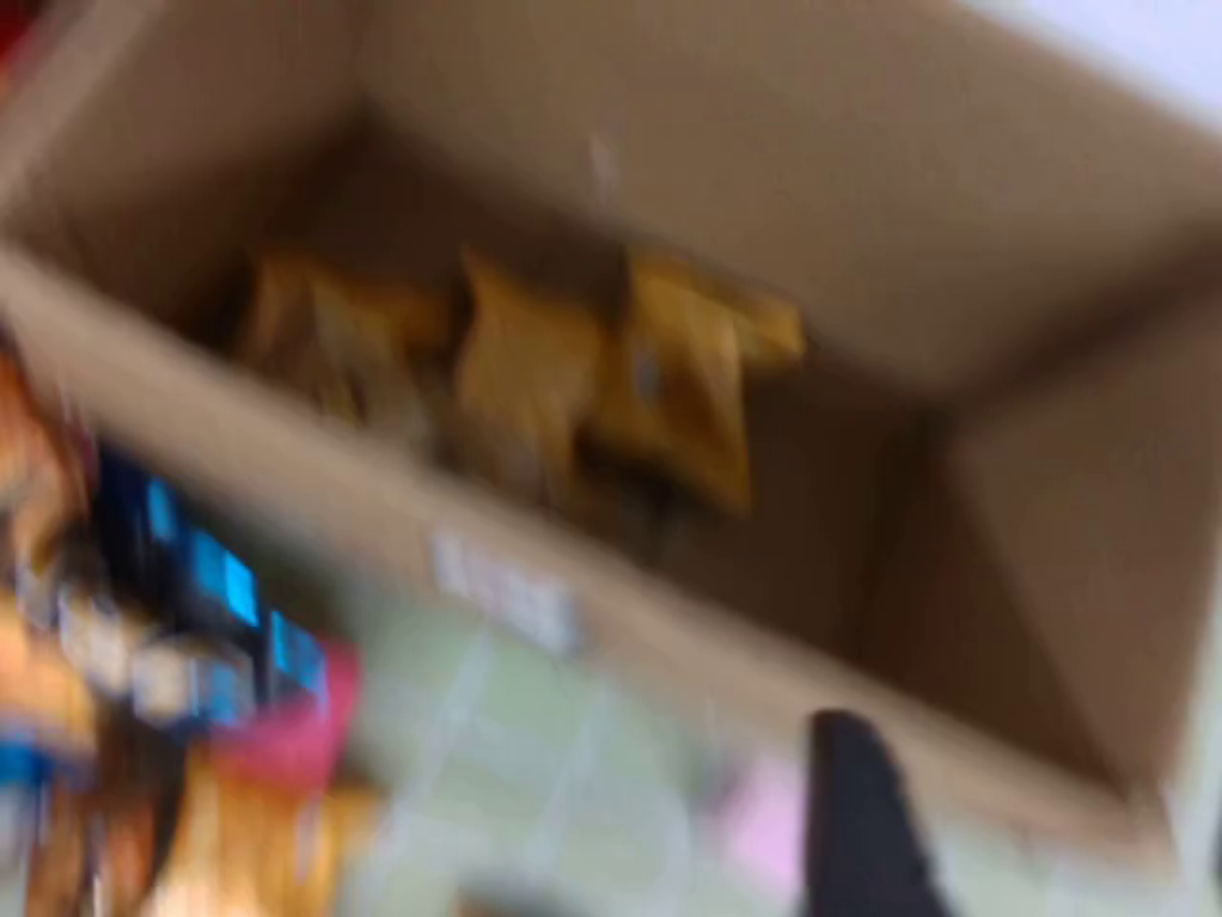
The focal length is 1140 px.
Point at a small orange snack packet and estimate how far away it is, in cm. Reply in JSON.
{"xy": [537, 344], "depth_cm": 38.5}
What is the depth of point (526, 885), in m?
0.410
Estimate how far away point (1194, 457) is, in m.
0.298
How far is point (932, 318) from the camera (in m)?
0.405
